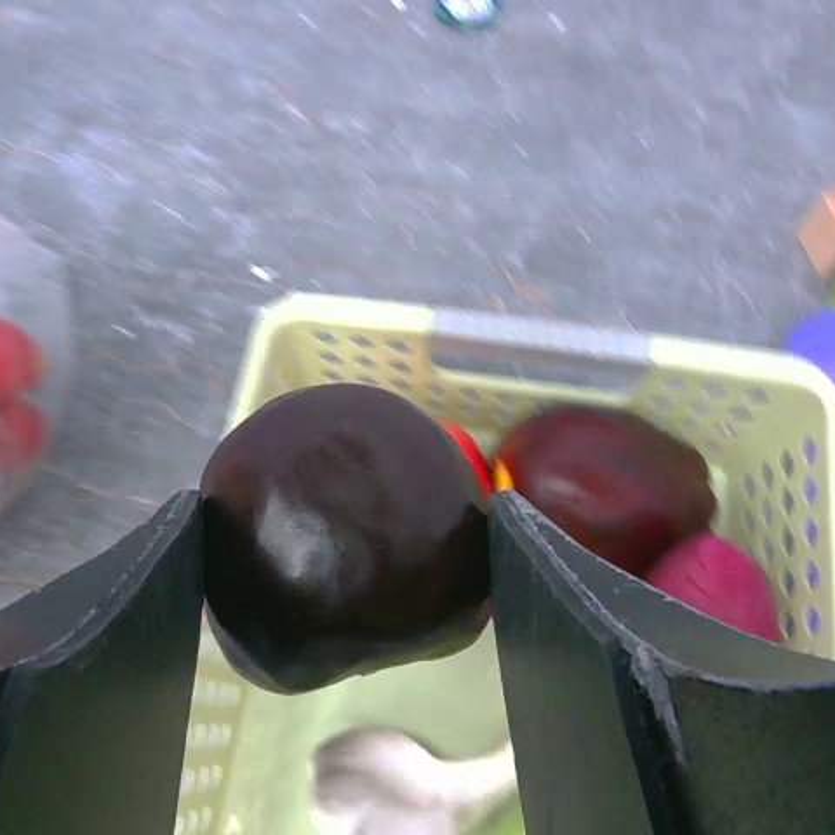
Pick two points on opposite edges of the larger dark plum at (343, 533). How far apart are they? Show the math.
Physical span ≈ 5.2 cm
Edges: (325, 387), (361, 673)
Apparent span = √((361 − 325)² + (673 − 387)²) = 288 px
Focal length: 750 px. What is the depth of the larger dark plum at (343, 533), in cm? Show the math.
Depth = focal length × physical span ÷ apparent span = 750 × 5.2 ÷ 288 = 13.5 cm
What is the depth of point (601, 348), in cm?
26.8
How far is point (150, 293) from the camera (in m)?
0.393
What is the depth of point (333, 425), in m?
0.138
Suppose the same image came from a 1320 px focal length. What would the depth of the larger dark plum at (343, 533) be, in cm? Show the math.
Depth = focal length × physical span ÷ apparent span = 1320 × 5.2 ÷ 288 = 23.8 cm
